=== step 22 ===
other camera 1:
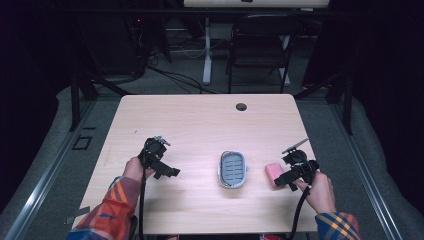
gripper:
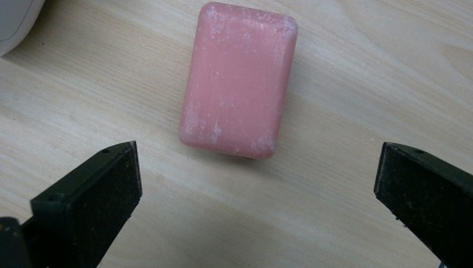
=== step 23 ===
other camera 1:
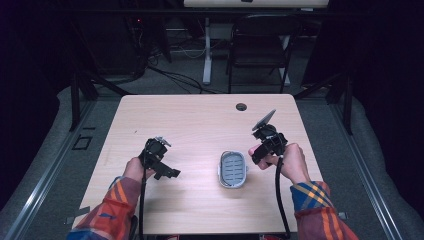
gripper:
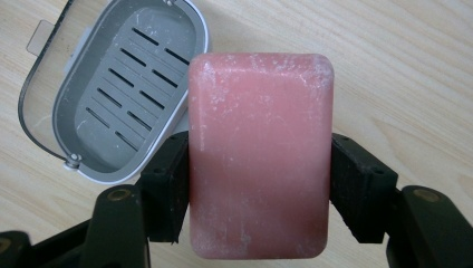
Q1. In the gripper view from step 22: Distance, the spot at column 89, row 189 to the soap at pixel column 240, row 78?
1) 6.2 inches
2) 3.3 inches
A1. 2

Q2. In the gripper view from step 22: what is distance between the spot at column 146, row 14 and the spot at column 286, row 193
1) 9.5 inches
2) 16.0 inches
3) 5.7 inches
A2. 3

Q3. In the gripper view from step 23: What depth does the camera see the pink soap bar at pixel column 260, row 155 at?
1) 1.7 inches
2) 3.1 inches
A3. 2

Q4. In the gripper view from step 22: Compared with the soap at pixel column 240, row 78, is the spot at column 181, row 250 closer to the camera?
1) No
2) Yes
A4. 1

